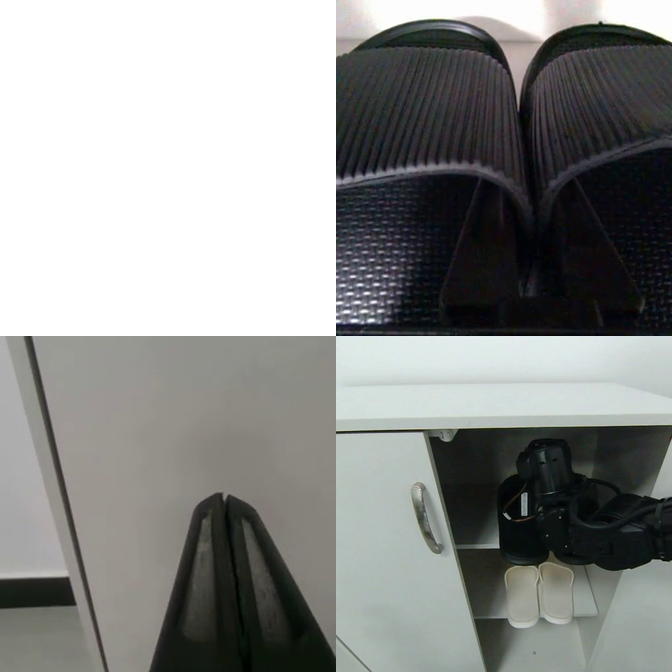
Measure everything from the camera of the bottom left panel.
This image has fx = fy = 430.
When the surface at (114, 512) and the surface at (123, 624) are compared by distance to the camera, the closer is the surface at (114, 512).
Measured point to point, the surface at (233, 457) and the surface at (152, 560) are one hundred eighteen millimetres apart.
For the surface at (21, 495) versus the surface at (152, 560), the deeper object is the surface at (21, 495).
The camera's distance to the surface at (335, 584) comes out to four hundred nine millimetres.
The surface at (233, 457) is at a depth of three hundred fourteen millimetres.
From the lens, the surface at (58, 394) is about two hundred seventy-seven millimetres away.
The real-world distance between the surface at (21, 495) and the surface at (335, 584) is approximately five hundred eight millimetres.
